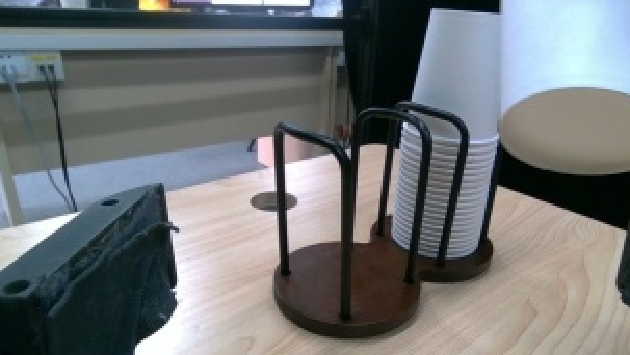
Query: Find the real distance, not the image one, between the surface at (28, 92) and the surface at (63, 239). Use inches. Format: JSON
Result: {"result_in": 57.5}
Query: What distance is the surface at (595, 133) from the camera at? Use inches. Format: JSON
Result: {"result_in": 5.8}
Query: What distance separates the surface at (489, 165) from the surface at (105, 71)? Use inches. Format: JSON
Result: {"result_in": 52.8}
Query: Depth of the surface at (489, 165) from the viewer? Use inches. Format: JSON
Result: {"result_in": 13.4}
Query: If you measured straight from the surface at (595, 133) to the surface at (562, 86) with a ruler, what would you get? Use inches. Format: JSON
Result: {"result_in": 1.0}
Query: I need to know which of the surface at (105, 71) and the surface at (504, 351) is farther from the camera. Format: JSON
Result: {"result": "surface at (105, 71)"}
Query: What is the distance between the camera and the surface at (63, 239)? Use inches. Format: JSON
Result: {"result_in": 2.8}
